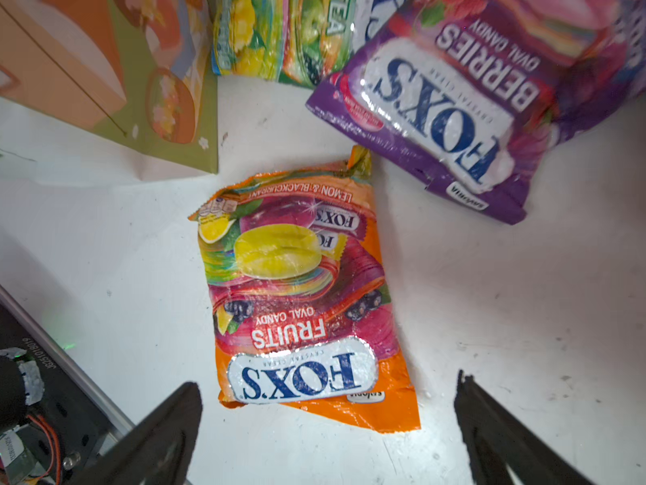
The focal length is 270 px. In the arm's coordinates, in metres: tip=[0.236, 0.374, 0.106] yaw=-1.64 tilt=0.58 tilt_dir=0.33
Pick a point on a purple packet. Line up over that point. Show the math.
Purple packet: at (448, 93)
Going straight down, the gripper lands at: (356, 341)
Offset right in the image ≈ 0.050 m
Offset up in the image ≈ 0.122 m
Image right, in the arm's axes = (cos(yaw), sin(yaw)) = (cos(-1.64), sin(-1.64)) = (-0.069, -0.998)
Image up, in the arm's axes = (-sin(yaw), cos(yaw)) = (0.998, -0.069)
Move = offset right · image right + offset up · image up = 0.050 · (-0.069, -0.998) + 0.122 · (0.998, -0.069) = (0.118, -0.058) m
Target = tip + move = (0.236, 0.374) + (0.118, -0.058) = (0.354, 0.316) m
Length of the move = √(0.118² + (-0.058)²) = 0.131 m
Lined up to begin with (within 0.02 m)? 0.131 ≥ 0.02, so no
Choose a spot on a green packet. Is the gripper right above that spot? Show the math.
Green packet: at (286, 41)
Going straight down, the gripper lands at: (356, 341)
Offset right in the image ≈ -0.043 m
Offset up in the image ≈ 0.175 m
Image right, in the arm's axes = (cos(yaw), sin(yaw)) = (cos(-1.64), sin(-1.64)) = (-0.069, -0.998)
Image up, in the arm's axes = (-sin(yaw), cos(yaw)) = (0.998, -0.069)
Move = offset right · image right + offset up · image up = -0.043 · (-0.069, -0.998) + 0.175 · (0.998, -0.069) = (0.178, 0.031) m
Target = tip + move = (0.236, 0.374) + (0.178, 0.031) = (0.414, 0.405) m
Length of the move = √(0.178² + 0.031²) = 0.181 m
Lined up (within 0.02 m)? 0.181 ≥ 0.02, so no
